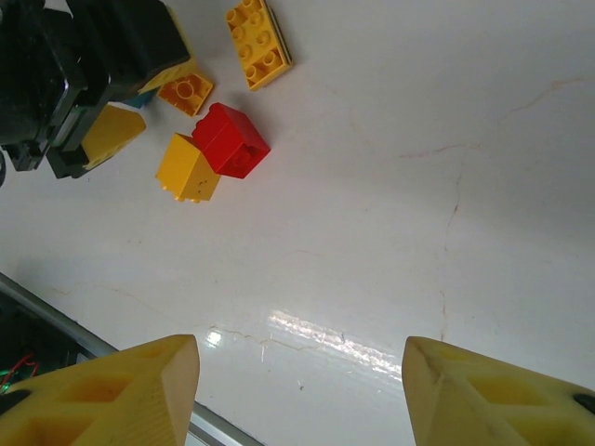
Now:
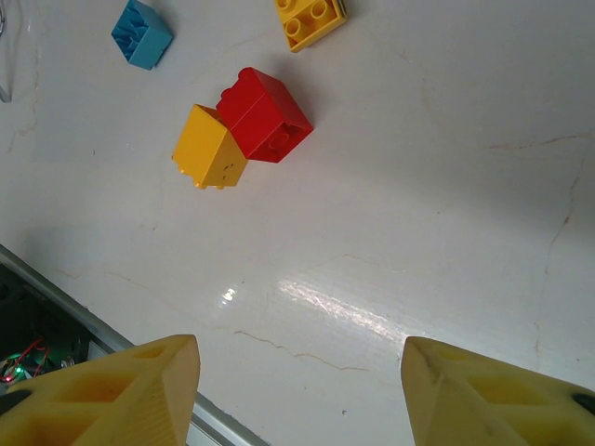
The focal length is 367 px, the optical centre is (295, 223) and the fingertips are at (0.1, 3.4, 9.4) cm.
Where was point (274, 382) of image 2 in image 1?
[243, 369]
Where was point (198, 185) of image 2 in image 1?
[177, 198]
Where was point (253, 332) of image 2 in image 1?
[224, 325]
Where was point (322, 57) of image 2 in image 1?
[274, 94]
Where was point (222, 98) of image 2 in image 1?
[196, 127]
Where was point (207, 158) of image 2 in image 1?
[185, 174]
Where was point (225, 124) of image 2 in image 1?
[198, 147]
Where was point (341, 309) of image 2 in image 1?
[296, 297]
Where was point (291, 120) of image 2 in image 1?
[250, 142]
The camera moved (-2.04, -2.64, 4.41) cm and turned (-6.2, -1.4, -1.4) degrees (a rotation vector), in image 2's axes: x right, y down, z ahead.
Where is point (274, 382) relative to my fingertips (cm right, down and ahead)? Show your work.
Same point in image 1: (243, 369)
Lens distortion: small
Corrected for the turn = (243, 369) rotated by (6.2, 1.4, 1.4) degrees = (251, 323)
Disparity in y = 323 - 382 = -59 px
Pixels from centre = 323 - 223 = 100 px
Depth = (focal length * move down - pixels from centre * move ahead) / disparity = (367 * (-2.64) - 100 * 4.41) / (-59) = (-968.88 - 441) / (-59) = -1409.88 / (-59) = 23.9 cm
Right of the camera = (x - centre x) * depth / focal length = (274 - 295) * 23.9 / 367 = -1.4 cm
Down from the camera = (y - centre y) * depth / focal length = (382 - 223) * 23.9 / 367 = 10.4 cm
Offset = (right, down, depth) - fingertips = (-1.4, 10.4, 23.9) - (0.1, 3.4, 9.4) = (-1.5, 7.0, 14.5) cm
Between the fingers? no
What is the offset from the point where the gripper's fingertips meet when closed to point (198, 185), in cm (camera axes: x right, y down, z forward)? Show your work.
Same point in image 1: (177, 198)
Lens distortion: small
Corrected for the turn = (177, 198) rotated by (6.2, 1.4, 1.4) degrees = (186, 155)
Disparity in y = 155 - 185 = -30 px
Pixels from centre = 155 - 223 = -68 px
Depth = (focal length * move down - pixels from centre * move ahead) / disparity = (367 * (-2.64) - (-68) * 4.41) / (-30) = (-968.88 - (-299.88)) / (-30) = -669 / (-30) = 22.3 cm
Right of the camera = (x - centre x) * depth / focal length = (198 - 295) * 22.3 / 367 = -5.9 cm
Down from the camera = (y - centre y) * depth / focal length = (185 - 223) * 22.3 / 367 = -2.3 cm
Offset = (right, down, depth) - fingertips = (-5.9, -2.3, 22.3) - (0.1, 3.4, 9.4) = (-6.0, -5.7, 12.9) cm
Between the fingers? no
